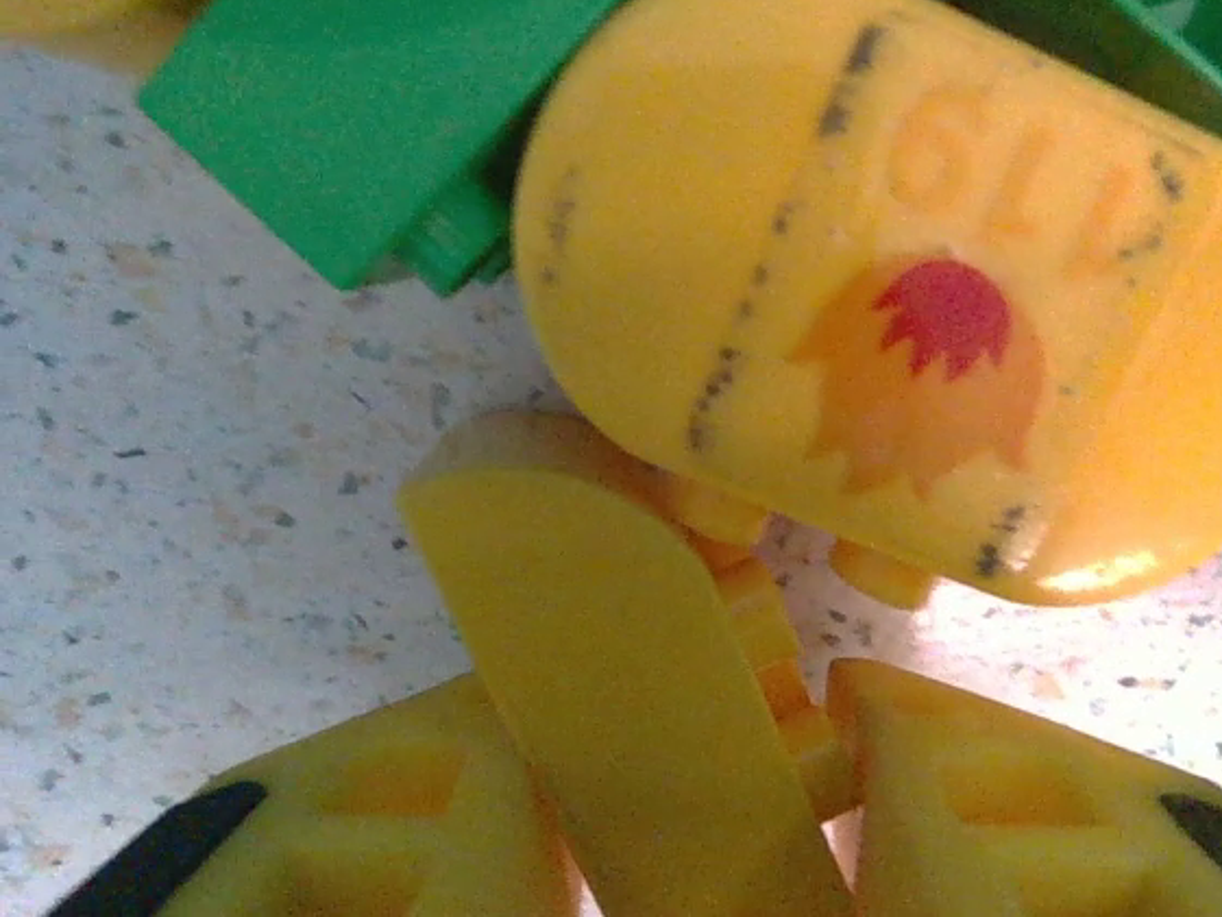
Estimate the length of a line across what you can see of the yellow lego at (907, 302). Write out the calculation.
Real span: about 3.8 cm
Endpoints: (801, 520), (1032, 50)
Span in the image = sqrt((1032 - 801)^2 + (520 - 50)^2) = 524 px
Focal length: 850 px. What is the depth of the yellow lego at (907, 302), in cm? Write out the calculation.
Distance from the camera = focal length * real span / span in the image = 850 * 3.8 / 524 = 6.2 cm
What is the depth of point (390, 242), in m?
0.061
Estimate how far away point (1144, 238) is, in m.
0.061
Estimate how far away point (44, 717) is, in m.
0.098
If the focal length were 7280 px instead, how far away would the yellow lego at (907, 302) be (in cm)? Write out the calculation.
Distance from the camera = focal length * real span / span in the image = 7280 * 3.8 / 524 = 52.8 cm
